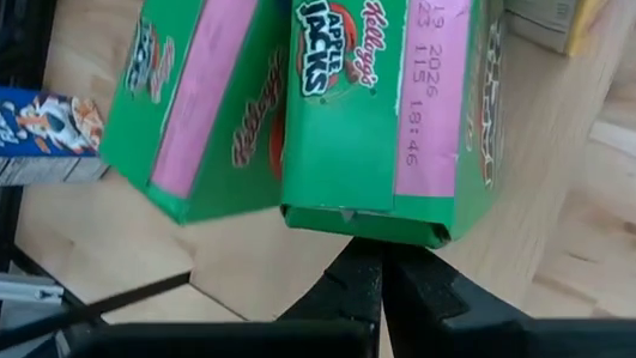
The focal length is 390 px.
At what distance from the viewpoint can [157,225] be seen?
14.25 inches

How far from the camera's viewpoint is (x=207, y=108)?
3.86 inches

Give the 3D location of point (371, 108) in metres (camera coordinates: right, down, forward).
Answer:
(0.011, -0.014, 0.076)

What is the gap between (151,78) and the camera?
0.105m

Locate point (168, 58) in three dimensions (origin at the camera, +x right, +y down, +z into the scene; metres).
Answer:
(-0.038, -0.031, 0.101)

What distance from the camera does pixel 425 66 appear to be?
0.073 meters

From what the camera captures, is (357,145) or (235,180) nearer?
(357,145)

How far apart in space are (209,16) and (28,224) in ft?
1.619

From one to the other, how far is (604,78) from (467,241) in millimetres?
93

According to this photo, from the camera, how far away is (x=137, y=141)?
4.31 inches

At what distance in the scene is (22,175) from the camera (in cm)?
33.3

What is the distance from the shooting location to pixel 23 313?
0.490m

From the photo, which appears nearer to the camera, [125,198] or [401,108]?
[401,108]

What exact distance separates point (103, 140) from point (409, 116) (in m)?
0.092

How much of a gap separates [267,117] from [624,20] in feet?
0.510

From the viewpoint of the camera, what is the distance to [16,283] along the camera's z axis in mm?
430

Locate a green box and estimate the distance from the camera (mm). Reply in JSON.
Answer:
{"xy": [375, 90], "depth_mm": 76}

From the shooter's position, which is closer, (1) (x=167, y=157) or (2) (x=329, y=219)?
(2) (x=329, y=219)
